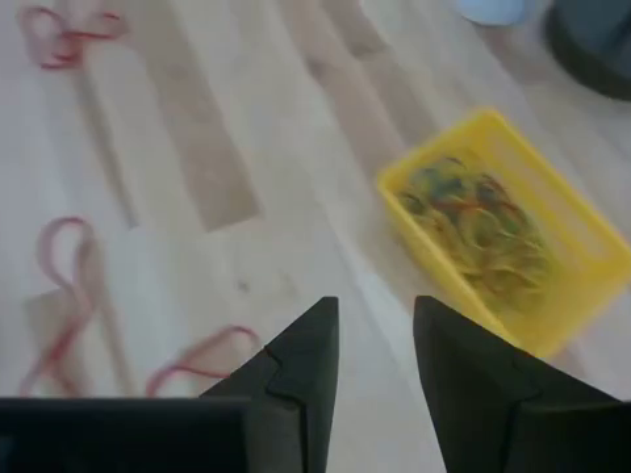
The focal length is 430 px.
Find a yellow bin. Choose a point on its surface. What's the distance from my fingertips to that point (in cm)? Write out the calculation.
Where the fingertips would meet: at (379, 313), depth ≈ 10.9 cm
Yellow bin: at (596, 263), depth ≈ 30.3 cm
Forward = object depth - fingertip depth = 30.3 - 10.9 = 19.4 cm
Right of the fingertips ≈ 17.4 cm
Down from the fingertips ≈ -0.2 cm
Total distance = √(forward² + right² + down²) = √(19.4² + 17.4² + (-0.2)²) = 26.1 cm
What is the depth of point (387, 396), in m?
0.294
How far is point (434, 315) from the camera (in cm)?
9.3
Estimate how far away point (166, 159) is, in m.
0.344
